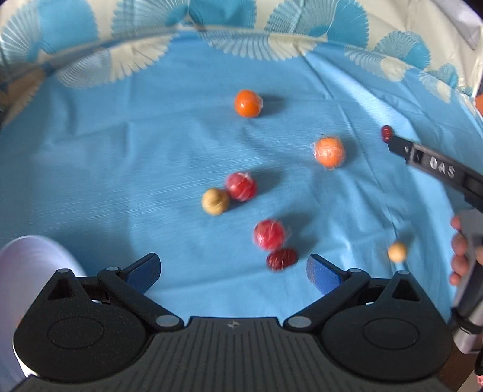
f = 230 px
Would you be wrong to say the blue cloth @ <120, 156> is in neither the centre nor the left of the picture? Yes.
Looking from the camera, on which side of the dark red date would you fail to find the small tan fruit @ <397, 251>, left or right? Left.
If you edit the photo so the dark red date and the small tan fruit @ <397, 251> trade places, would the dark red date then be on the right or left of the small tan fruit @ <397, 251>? Right.
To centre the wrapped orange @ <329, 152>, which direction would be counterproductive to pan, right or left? Left.
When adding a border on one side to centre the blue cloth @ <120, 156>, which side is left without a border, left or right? Right.
